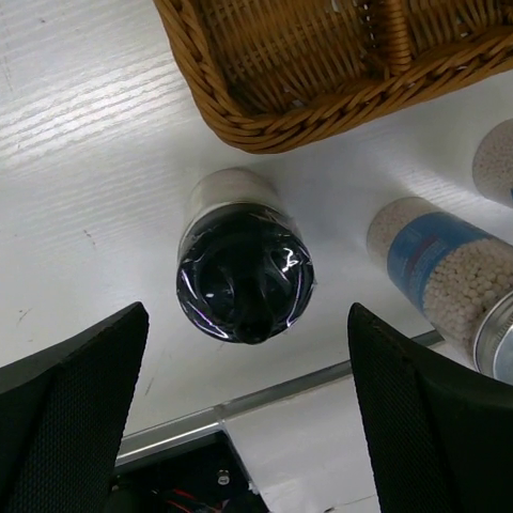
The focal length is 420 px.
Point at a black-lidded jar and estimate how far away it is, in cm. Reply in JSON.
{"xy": [246, 271], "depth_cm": 17.5}
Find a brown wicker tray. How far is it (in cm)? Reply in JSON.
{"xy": [284, 75], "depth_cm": 24.9}
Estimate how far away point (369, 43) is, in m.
0.246
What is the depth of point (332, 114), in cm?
20.9
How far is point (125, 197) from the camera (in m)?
0.271
